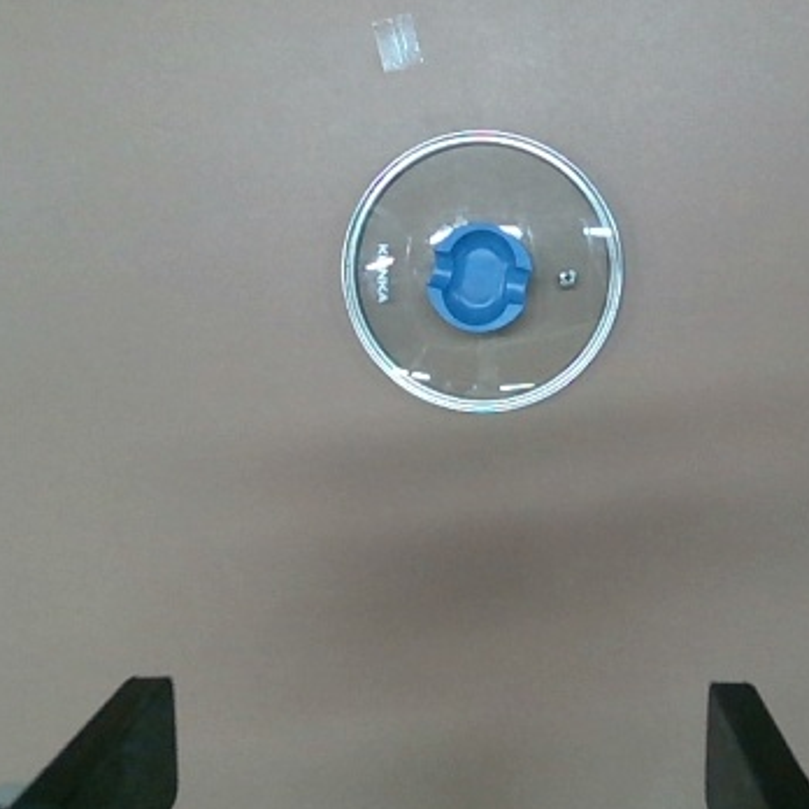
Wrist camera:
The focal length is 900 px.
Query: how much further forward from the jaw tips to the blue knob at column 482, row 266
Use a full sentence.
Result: Measured along the approach axis, the fingertips are short of the blue knob at column 482, row 266 by 35.4 cm.
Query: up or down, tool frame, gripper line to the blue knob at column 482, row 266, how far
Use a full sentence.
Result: For the arm to point straight at the blue knob at column 482, row 266, its up/down shift in the gripper's own frame is 8.4 cm up.
